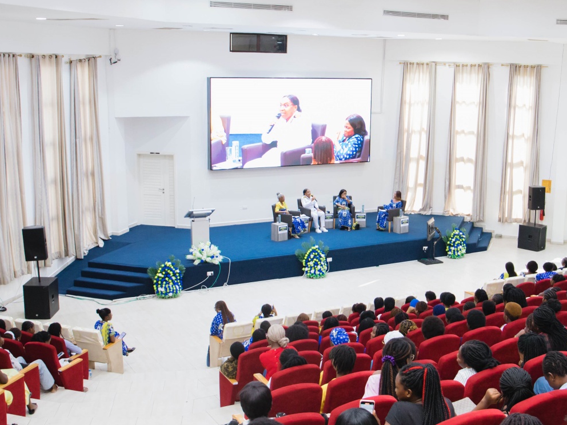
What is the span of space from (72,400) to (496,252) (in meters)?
11.5

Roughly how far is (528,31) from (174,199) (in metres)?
9.11

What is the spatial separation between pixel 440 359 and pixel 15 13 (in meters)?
8.95

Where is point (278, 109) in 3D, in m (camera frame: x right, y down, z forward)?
(-0.10, -2.52, 16.72)

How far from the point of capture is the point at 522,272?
14.7m

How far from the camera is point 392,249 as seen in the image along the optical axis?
15606 mm

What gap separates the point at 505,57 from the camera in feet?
55.8

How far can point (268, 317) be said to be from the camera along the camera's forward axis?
988cm

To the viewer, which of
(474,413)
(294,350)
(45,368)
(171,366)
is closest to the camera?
(474,413)

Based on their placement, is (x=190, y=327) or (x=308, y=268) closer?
(x=190, y=327)

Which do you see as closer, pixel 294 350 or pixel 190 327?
pixel 294 350

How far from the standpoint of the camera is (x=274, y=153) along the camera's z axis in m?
16.9

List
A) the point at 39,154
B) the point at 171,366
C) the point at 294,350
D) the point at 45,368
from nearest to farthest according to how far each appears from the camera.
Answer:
the point at 294,350
the point at 45,368
the point at 171,366
the point at 39,154

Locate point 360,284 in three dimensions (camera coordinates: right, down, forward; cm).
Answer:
(162, 150, 1403)

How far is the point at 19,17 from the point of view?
39.1ft

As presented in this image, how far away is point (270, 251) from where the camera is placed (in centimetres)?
1468

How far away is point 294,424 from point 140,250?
1126 cm

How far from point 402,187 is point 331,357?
1353cm

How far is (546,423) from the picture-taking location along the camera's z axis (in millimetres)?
3582

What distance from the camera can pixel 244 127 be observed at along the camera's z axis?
1653 cm

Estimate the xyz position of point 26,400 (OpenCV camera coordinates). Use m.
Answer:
(-2.58, 1.90, 7.13)

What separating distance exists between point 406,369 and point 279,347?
3.56 metres

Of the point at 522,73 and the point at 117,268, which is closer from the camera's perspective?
the point at 117,268
